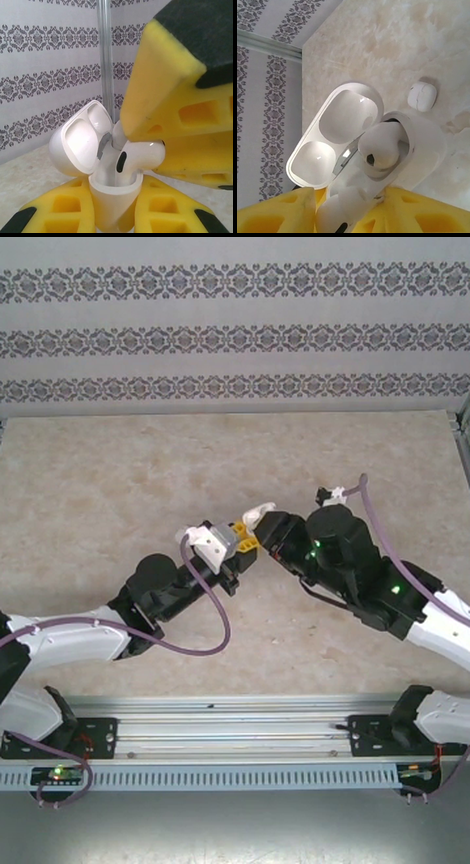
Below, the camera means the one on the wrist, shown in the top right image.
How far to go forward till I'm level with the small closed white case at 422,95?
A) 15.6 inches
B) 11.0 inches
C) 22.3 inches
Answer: B
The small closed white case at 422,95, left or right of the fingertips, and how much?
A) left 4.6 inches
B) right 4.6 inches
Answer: B
